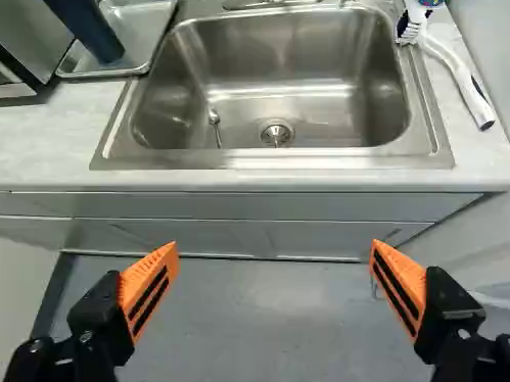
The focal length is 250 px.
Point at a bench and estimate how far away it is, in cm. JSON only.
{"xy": [28, 146], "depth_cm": 50.0}
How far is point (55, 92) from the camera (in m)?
0.561
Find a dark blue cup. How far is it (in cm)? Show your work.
Location: (79, 13)
Opposite edges: (67, 28), (96, 3)
Apparent size = √((96 - 67)² + (28 - 3)²) = 38 px
True size ≈ 7.8 cm
Distance from the camera = focal length × true size / apparent size = 250 × 7.8 / 38 = 51.3 cm
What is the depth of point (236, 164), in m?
0.426
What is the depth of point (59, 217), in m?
0.649
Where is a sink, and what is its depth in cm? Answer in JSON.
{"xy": [284, 59], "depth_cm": 70.6}
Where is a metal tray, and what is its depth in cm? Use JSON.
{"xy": [157, 29], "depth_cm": 62.2}
